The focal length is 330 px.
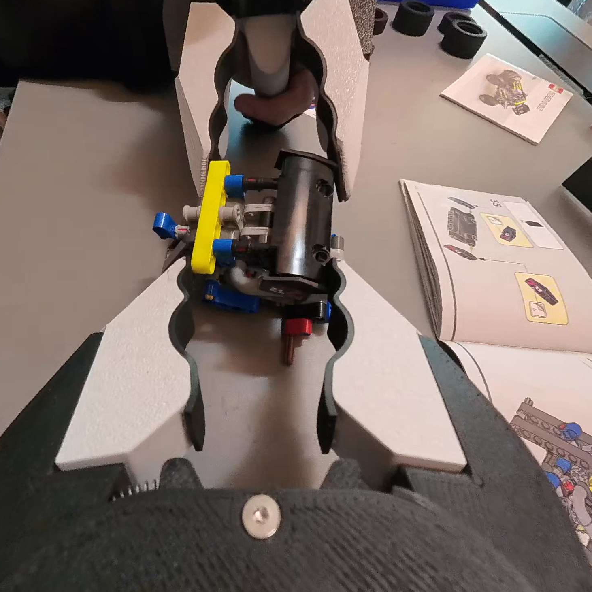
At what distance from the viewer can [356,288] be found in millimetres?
112

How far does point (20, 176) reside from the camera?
0.193 metres

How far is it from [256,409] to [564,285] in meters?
0.205

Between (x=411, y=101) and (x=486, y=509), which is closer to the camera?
(x=486, y=509)

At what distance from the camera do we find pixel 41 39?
22.3 cm

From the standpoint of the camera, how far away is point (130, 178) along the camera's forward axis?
0.212 meters

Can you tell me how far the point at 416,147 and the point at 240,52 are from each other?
0.616 feet

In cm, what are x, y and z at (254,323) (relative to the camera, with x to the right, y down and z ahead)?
(-2.4, 1.6, 18.1)

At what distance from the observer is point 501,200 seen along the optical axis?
0.911 ft

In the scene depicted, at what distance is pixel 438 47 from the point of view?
16.19 inches

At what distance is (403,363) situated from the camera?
8.5cm

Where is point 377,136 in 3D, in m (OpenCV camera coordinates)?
(0.070, -0.141, 0.295)

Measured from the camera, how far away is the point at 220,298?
0.518 ft

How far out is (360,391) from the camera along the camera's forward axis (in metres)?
0.077

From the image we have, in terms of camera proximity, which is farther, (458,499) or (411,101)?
(411,101)

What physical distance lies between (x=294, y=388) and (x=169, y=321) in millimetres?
95

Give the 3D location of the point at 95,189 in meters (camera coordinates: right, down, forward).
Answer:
(-0.134, -0.070, 0.202)

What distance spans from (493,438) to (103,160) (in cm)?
25.9

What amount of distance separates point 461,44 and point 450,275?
0.347m

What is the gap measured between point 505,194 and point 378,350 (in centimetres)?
26.6

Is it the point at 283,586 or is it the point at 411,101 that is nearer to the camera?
the point at 283,586
